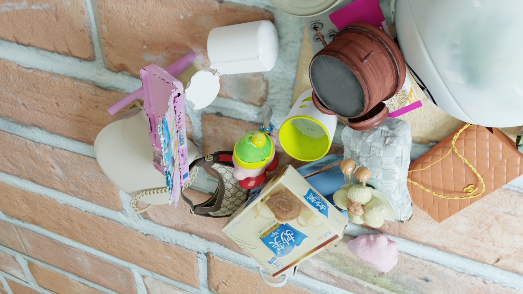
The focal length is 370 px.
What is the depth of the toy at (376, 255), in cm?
76.0
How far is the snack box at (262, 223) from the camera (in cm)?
72.0
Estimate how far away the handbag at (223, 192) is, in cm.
77.4
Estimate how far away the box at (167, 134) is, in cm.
62.8
